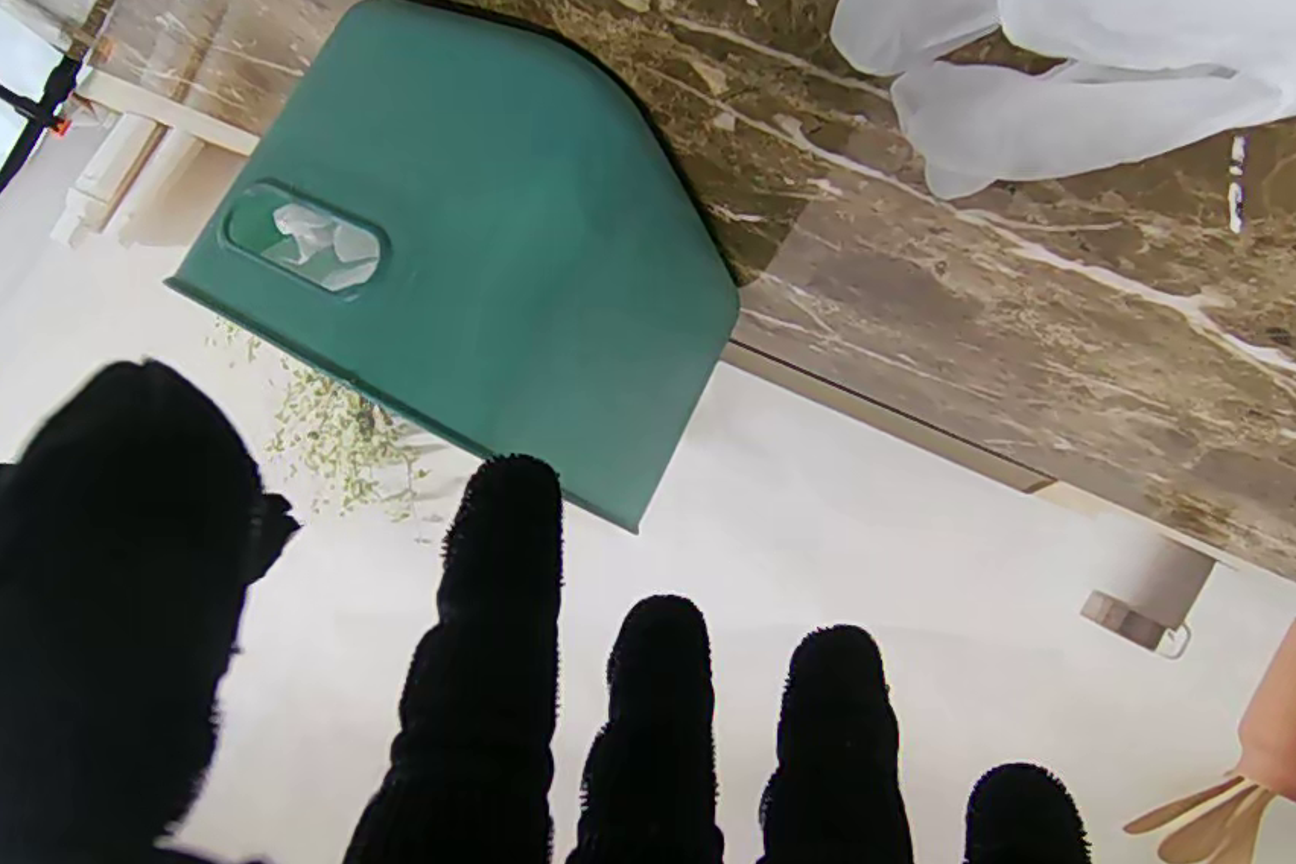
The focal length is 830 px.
Q1. is the green container @ (534, 326) thinner than 0.06 meters across
A1. no

